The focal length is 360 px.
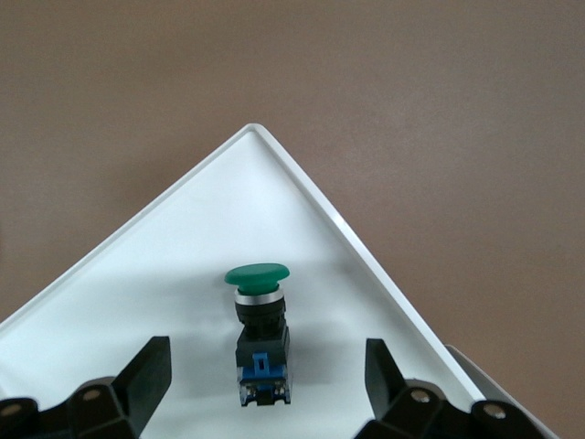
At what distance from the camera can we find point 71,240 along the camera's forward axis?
31.9 cm

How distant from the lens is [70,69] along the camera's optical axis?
31.4 centimetres

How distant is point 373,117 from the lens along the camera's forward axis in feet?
0.999

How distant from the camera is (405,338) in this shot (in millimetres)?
265

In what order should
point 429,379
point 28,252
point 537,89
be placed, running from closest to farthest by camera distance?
point 429,379 → point 537,89 → point 28,252

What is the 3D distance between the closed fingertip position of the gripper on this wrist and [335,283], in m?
0.107

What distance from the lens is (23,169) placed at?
31.8 centimetres

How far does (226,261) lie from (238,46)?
0.615 ft

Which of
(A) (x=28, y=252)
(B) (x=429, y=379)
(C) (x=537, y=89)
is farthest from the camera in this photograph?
(A) (x=28, y=252)

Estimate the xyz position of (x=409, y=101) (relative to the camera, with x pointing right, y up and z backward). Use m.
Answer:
(0.098, 0.102, -0.303)

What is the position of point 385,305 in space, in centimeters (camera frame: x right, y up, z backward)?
(6.8, -6.4, -26.7)

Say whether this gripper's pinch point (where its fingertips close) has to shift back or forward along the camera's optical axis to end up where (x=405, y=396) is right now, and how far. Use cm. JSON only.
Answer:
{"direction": "back", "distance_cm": 5.6}

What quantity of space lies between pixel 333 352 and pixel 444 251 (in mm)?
131

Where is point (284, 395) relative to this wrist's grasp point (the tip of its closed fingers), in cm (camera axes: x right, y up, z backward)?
(0.5, -4.2, -4.2)

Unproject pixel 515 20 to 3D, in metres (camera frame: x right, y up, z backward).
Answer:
(0.187, 0.170, -0.297)

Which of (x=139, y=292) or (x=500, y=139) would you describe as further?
(x=500, y=139)

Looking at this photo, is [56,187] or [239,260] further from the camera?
[56,187]

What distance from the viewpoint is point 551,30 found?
0.296 m

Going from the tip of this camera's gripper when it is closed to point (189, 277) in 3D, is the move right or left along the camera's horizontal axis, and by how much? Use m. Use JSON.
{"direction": "left", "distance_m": 0.069}

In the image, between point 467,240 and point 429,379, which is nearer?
point 429,379

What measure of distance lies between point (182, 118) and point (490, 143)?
0.268 metres

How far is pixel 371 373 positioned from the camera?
0.452 feet

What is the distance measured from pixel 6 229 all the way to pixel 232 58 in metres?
0.258

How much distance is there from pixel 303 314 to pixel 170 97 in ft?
0.717

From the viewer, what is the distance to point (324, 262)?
10.25 inches

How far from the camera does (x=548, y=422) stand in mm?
308

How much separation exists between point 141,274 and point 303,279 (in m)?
0.125
